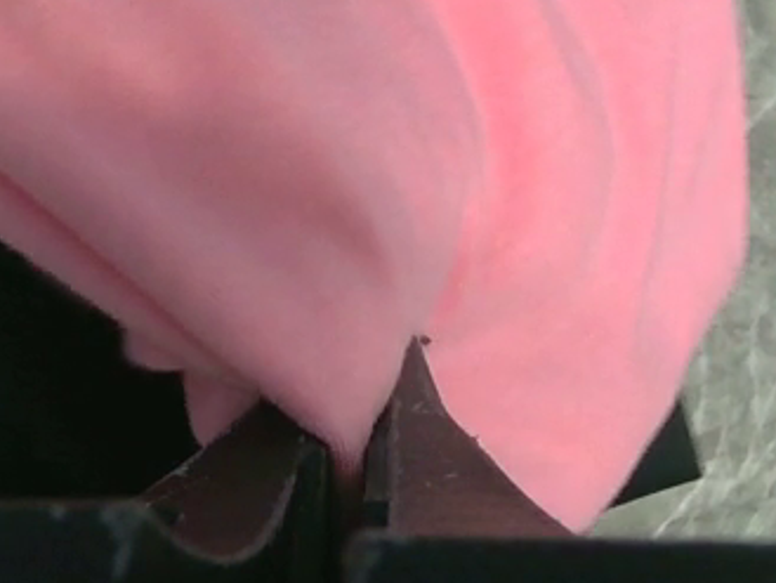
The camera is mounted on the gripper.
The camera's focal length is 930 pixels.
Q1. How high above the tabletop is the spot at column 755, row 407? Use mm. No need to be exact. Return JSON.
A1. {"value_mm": 0}

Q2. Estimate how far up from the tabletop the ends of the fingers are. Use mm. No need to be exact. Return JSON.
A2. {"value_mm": 200}

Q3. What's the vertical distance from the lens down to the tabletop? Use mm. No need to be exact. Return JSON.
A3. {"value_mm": 338}

